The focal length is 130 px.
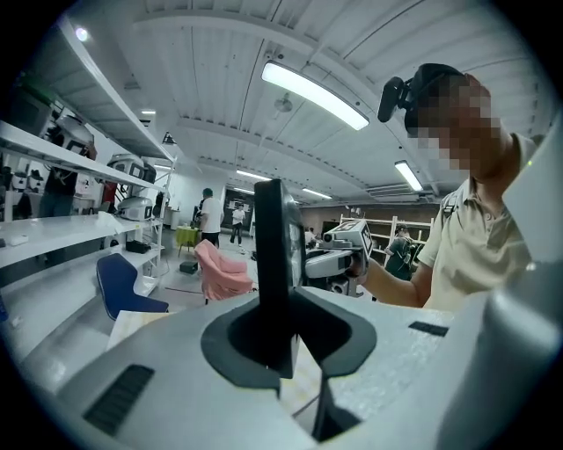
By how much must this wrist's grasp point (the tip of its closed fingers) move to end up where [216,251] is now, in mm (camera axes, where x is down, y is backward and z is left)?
(360, -1674, 975)

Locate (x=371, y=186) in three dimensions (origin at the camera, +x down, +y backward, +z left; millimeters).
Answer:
(-1163, -3695, -2790)

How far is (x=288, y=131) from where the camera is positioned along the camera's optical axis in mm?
2164

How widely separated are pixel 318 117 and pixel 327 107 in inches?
27.02

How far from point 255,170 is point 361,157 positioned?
345.0 centimetres

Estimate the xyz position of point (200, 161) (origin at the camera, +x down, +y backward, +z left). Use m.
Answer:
(-2.075, -3.772, 2.783)

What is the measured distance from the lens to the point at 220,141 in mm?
2749

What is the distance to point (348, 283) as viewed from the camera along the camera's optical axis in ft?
0.755

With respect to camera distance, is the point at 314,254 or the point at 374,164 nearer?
the point at 314,254

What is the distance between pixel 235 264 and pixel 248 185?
427.5 cm

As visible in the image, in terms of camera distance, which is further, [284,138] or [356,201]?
[356,201]

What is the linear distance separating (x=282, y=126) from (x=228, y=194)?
4.098 metres

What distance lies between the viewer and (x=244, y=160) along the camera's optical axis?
3789 millimetres

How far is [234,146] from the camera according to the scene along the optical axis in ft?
9.740

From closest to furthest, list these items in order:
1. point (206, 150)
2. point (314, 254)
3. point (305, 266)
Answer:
point (305, 266) < point (314, 254) < point (206, 150)

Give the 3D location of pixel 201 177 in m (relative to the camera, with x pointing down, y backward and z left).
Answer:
(-1.780, -4.486, 3.136)

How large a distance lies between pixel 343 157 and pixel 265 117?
183.4 cm

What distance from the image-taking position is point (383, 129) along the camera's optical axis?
1.473 meters

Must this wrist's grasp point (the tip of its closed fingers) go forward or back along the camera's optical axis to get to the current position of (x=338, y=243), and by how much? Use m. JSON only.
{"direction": "forward", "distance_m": 0.142}

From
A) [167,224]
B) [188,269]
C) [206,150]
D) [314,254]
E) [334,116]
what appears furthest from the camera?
[167,224]

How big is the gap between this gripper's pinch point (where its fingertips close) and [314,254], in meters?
0.149

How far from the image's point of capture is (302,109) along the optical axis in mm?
1572

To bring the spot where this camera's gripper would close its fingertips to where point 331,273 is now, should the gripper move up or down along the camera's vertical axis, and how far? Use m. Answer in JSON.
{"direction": "down", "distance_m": 0.024}

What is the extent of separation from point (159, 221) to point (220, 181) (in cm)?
387.4

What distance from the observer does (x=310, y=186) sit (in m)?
5.125

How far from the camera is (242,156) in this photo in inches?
137.68

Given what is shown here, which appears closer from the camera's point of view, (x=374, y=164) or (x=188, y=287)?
(x=188, y=287)
